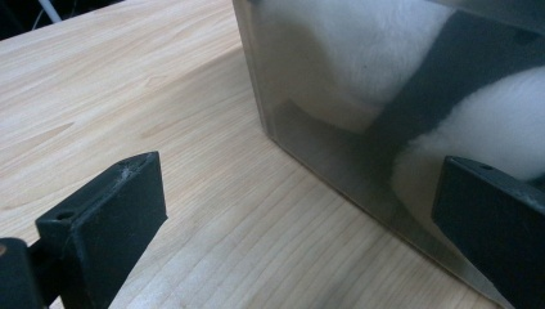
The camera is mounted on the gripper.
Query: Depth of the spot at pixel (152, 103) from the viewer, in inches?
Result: approx. 9.0 in
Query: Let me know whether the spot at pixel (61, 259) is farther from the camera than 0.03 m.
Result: yep
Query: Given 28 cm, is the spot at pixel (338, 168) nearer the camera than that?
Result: yep
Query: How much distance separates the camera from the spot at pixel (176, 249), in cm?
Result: approx. 15.2 cm
